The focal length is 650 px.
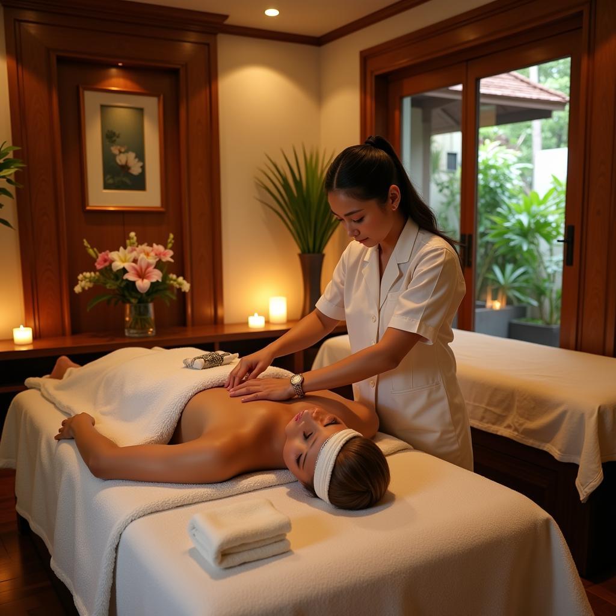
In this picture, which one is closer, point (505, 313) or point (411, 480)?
point (411, 480)

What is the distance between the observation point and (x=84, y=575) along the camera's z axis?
156cm

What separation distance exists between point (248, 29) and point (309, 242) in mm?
1361

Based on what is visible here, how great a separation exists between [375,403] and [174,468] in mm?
662

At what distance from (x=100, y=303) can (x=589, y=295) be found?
2.65 m

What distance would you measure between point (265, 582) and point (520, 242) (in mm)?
2598

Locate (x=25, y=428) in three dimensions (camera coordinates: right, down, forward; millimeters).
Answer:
(-993, 424, 2297)

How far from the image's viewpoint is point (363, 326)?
77.3 inches

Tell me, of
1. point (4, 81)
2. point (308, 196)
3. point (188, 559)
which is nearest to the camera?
point (188, 559)

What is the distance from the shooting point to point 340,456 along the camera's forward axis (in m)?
1.45

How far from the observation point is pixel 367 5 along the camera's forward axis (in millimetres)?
3662

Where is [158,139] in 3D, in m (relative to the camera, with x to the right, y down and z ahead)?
(-0.89, -1.01, 3.89)

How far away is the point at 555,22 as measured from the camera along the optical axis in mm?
2951

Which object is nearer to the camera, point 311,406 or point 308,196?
point 311,406

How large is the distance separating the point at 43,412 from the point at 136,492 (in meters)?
0.89

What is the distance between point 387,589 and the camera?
126 centimetres

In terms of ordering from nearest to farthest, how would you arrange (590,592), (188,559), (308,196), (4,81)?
(188,559) < (590,592) < (4,81) < (308,196)

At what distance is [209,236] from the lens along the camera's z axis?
159 inches

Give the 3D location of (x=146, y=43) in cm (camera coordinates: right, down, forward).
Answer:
(-93, -152, 375)

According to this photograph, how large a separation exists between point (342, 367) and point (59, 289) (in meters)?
2.43

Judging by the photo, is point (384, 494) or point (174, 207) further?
point (174, 207)

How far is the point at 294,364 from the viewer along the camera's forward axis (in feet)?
13.2

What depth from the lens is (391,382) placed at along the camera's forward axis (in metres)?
1.90
